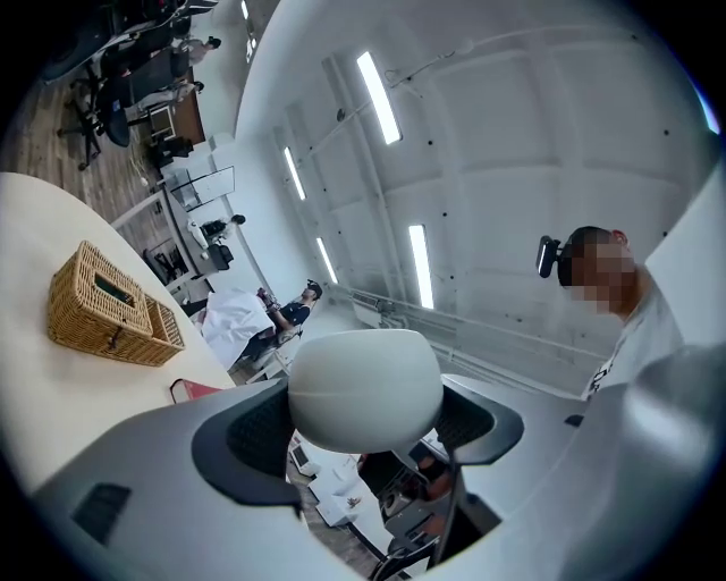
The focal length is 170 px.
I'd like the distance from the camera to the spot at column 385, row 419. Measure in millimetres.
76 millimetres
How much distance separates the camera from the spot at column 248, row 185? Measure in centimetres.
364.2 centimetres
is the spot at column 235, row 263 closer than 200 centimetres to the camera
no
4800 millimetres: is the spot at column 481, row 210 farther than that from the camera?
no
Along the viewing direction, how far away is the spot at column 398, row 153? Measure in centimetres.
230.6 centimetres
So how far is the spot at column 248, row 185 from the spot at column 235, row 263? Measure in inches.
84.4 inches
